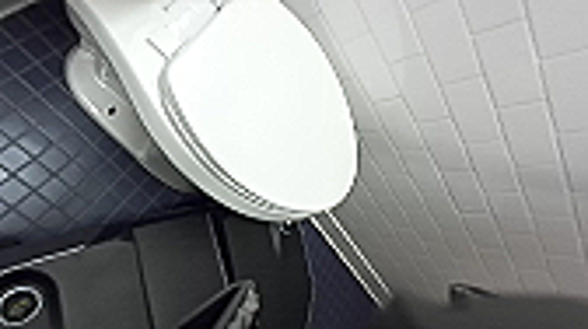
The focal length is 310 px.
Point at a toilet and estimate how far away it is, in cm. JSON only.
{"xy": [204, 82], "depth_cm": 50.2}
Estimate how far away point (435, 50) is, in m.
0.57
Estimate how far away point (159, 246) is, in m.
0.65
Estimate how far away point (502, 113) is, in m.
0.59
